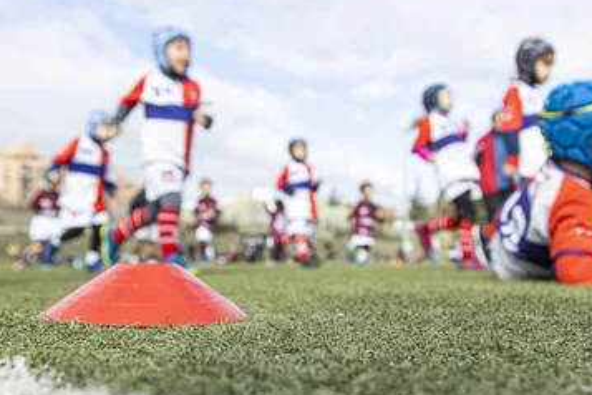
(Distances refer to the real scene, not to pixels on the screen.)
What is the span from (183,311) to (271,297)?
4.05ft

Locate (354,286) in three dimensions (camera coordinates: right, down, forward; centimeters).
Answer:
(37, 56, 428)

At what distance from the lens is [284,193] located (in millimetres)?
10404

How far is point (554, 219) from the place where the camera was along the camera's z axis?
148 inches

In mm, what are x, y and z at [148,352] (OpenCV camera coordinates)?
(-323, 340, 1489)

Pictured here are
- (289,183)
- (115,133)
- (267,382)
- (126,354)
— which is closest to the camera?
(267,382)

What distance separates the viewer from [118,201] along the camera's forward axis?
77.6 feet

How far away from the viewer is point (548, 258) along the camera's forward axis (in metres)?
4.22

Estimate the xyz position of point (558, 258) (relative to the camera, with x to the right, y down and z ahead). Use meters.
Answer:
(1.43, 0.33, 3.69)

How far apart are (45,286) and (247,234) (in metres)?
15.7

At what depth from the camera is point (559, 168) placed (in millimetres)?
3912

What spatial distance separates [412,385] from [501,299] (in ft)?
6.46

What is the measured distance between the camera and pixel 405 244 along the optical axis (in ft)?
63.4

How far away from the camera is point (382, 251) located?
65.5 ft

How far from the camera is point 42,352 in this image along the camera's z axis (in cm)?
149

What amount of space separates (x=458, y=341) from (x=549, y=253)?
271 cm

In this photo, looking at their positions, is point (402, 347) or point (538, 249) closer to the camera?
point (402, 347)

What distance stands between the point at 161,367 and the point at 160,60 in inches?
180

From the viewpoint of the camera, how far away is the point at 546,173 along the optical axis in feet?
12.9

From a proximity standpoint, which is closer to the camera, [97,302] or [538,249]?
[97,302]

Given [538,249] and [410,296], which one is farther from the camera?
[538,249]

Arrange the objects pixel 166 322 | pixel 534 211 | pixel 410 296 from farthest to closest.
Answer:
pixel 534 211
pixel 410 296
pixel 166 322

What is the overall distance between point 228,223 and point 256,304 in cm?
1809
